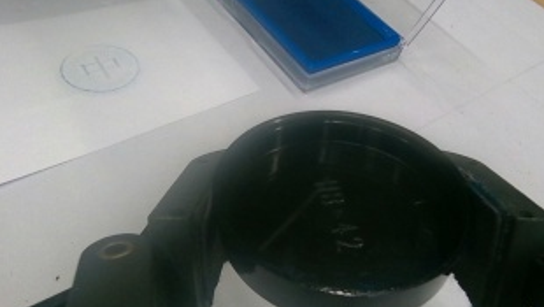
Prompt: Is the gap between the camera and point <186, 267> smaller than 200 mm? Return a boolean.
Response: True

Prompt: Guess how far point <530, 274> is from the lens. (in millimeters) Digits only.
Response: 68

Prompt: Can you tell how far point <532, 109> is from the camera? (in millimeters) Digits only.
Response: 262

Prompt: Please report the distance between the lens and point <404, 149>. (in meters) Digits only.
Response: 0.110

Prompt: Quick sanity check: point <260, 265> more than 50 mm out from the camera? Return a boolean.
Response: True

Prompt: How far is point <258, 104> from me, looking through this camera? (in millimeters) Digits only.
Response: 218

